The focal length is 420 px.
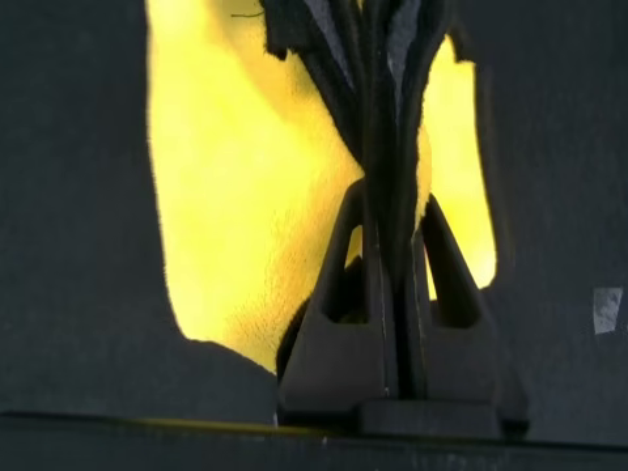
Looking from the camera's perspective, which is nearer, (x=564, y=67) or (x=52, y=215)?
(x=52, y=215)

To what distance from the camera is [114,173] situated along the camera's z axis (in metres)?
0.20

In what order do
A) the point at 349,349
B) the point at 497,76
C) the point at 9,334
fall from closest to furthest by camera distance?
1. the point at 349,349
2. the point at 9,334
3. the point at 497,76

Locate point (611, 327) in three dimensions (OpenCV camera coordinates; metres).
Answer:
(0.187, 0.058, 0.252)

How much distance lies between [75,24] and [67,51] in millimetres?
13

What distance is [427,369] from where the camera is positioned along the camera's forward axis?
0.08 meters

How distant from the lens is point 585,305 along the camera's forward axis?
24.8cm

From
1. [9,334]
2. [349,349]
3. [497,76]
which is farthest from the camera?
[497,76]

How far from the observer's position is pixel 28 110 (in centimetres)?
19.3

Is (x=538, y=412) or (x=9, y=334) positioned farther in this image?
(x=538, y=412)

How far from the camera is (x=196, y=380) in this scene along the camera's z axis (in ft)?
0.68

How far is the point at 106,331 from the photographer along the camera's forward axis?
199mm

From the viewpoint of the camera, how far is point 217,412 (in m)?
0.21

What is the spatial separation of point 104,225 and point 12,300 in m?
0.05

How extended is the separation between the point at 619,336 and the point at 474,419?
250 mm

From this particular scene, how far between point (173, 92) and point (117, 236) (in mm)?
71

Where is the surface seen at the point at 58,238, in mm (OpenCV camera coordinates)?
(-114, 1, 196)

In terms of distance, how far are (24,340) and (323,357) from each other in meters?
0.17

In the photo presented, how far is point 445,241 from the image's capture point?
111 millimetres

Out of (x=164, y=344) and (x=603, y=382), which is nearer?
(x=164, y=344)

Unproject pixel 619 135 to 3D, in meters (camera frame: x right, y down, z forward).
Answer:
(0.191, -0.063, 0.251)

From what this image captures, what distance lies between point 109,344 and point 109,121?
0.10 meters

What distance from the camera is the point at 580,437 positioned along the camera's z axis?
0.822 ft
